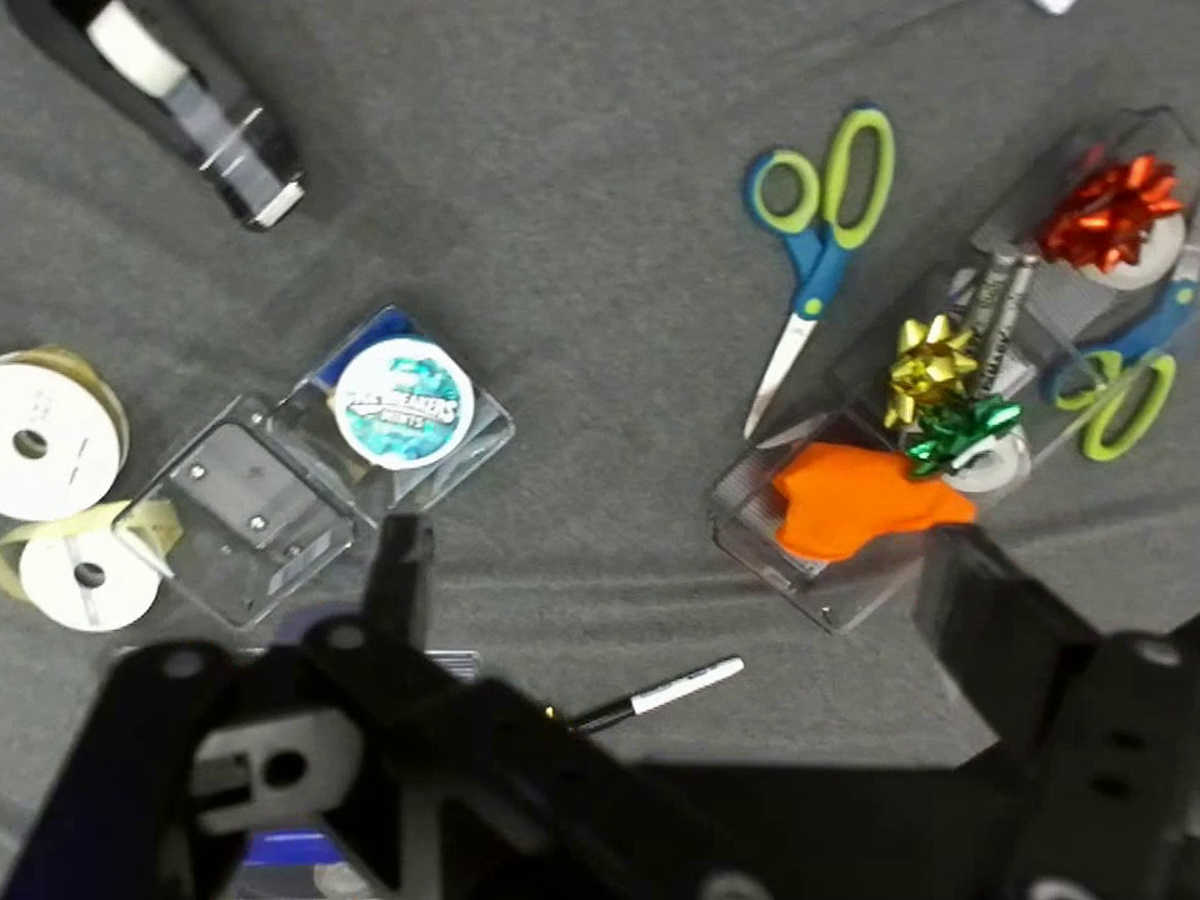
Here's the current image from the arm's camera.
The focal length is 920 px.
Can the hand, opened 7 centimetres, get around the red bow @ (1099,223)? Yes.
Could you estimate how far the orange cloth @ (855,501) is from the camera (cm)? About 55.7 centimetres.
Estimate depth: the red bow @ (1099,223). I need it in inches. About 20.4 inches.
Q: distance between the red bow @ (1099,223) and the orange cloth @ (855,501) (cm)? About 20.5 centimetres.
